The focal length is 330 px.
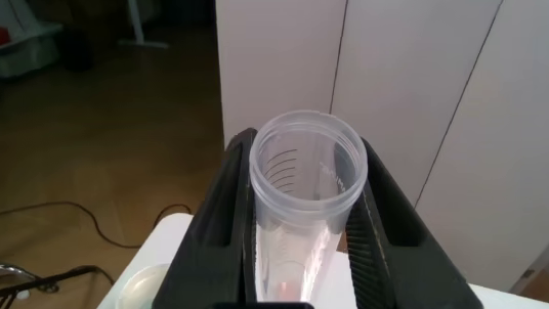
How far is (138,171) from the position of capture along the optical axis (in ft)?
5.637

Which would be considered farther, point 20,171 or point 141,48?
point 141,48

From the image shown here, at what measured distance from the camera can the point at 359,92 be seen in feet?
3.768

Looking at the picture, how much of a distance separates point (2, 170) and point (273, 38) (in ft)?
5.482

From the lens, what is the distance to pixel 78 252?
1.315m

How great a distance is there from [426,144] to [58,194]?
1649mm

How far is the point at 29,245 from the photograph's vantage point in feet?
4.372

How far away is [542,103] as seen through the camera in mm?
870

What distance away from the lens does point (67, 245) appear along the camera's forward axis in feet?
4.400

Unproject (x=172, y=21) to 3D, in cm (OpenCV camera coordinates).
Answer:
(-112.1, -145.8, 359.4)

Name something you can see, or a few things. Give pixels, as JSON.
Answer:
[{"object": "clear tube", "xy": [300, 196]}]

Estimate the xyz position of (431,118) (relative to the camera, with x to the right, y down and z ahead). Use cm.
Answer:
(52.3, -12.1, 111.5)

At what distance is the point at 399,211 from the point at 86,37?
342.1 cm

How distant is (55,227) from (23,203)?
0.278 m

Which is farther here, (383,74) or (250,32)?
(383,74)

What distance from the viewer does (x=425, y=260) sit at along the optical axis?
7.6 cm

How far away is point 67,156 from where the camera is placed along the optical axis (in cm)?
180.8

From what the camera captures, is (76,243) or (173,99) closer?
(76,243)
